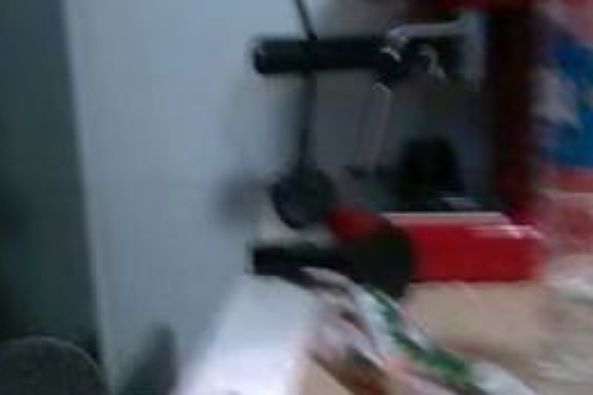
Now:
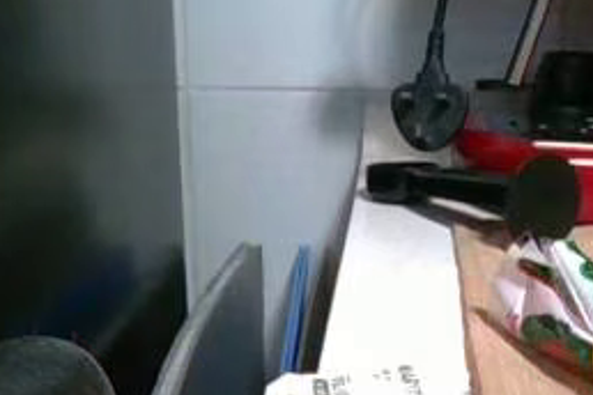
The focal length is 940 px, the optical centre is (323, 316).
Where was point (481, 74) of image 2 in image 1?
[354, 163]
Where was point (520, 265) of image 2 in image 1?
[338, 312]
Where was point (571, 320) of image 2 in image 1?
[370, 351]
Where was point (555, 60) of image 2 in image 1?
[417, 148]
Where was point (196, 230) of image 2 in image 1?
[109, 314]
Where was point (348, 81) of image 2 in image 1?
[241, 178]
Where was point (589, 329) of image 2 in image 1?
[383, 357]
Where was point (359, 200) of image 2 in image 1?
[244, 277]
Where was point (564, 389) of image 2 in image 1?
out of view
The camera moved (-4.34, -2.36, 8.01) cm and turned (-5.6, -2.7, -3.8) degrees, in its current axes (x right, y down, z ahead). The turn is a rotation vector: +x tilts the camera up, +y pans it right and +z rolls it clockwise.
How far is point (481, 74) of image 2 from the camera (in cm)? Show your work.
Same point in image 1: (354, 163)
Lens distortion: small
With the camera's turn undone = (354, 163) rotated by (5.6, 2.7, 3.8) degrees = (413, 70)
Disparity in x = 413 - 481 = -68 px
Pixels from centre = 413 - 323 = 90 px
Depth = (focal length * move right - pixels from centre * move ahead) / disparity = (940 * (-4.34) - 90 * 8.01) / (-68) = (-4079.6 - 720.9) / (-68) = -4800.5 / (-68) = 70.6 cm
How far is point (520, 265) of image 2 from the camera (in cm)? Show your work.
Same point in image 1: (338, 312)
Lens distortion: small
With the camera's turn undone = (338, 312) rotated by (5.6, 2.7, 3.8) degrees = (386, 222)
Disparity in x = 386 - 520 = -134 px
Pixels from centre = 386 - 323 = 63 px
Depth = (focal length * move right - pixels from centre * move ahead) / disparity = (940 * (-4.34) - 63 * 8.01) / (-134) = (-4079.6 - 504.63) / (-134) = -4584.23 / (-134) = 34.2 cm
